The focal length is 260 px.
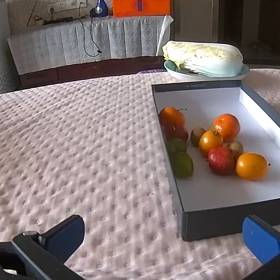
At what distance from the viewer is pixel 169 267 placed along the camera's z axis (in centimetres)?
19.9

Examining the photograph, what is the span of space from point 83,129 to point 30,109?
0.573 ft

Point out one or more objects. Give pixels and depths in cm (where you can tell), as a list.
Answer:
- cloth-covered cabinet [89,39]: 171.9 cm
- blue plate [206,78]
- dark shallow box [257,214]

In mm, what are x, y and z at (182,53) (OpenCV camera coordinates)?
(97, -207, 583)

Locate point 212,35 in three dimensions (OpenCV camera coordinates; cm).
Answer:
(63.1, -95.2, 211.1)

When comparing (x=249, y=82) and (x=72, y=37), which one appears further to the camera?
(x=72, y=37)

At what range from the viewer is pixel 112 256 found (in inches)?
8.48

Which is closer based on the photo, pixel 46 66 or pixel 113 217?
pixel 113 217

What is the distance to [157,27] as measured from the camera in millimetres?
1695

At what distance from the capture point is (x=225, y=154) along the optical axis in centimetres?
28.1

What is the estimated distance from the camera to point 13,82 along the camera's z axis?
1.95 m

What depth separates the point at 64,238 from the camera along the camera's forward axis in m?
0.12

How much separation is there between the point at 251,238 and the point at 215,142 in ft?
0.65

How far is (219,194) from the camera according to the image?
26.7 cm

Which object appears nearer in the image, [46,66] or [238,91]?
[238,91]

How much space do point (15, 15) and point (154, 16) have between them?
127.1cm

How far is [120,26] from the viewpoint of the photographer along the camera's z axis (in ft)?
5.53

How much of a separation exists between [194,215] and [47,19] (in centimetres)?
227.7
